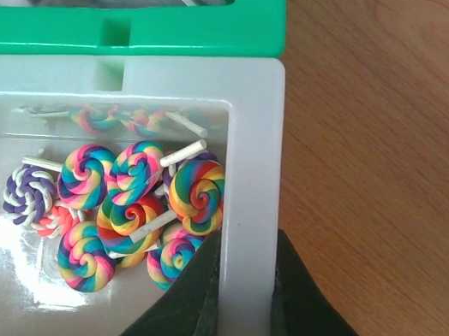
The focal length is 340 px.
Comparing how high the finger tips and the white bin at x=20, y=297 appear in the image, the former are higher.
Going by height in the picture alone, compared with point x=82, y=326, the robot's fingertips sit higher.
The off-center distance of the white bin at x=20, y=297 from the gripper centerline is 0.096 meters to the left.
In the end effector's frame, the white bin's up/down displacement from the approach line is 0.053 meters down.
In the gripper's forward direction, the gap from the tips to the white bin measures 0.023 meters.
